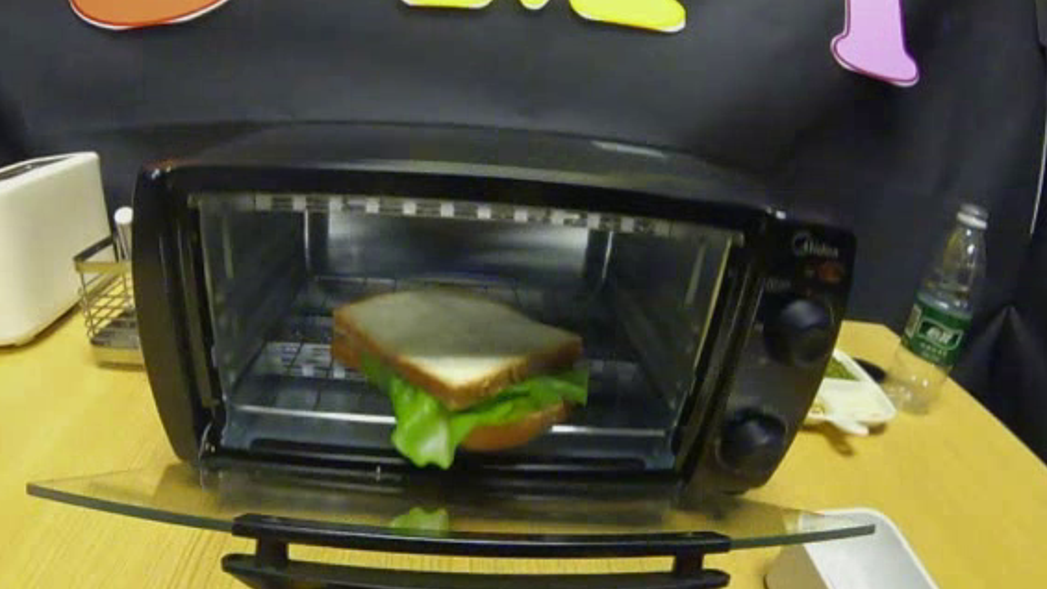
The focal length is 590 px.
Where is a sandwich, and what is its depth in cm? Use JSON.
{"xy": [473, 367], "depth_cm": 27.7}
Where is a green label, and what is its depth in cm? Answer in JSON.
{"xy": [934, 330], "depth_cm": 40.3}
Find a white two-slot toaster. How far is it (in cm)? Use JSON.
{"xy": [2, 228], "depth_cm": 36.9}
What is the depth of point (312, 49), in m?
0.561
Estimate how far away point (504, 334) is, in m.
0.309
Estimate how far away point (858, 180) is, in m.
0.632
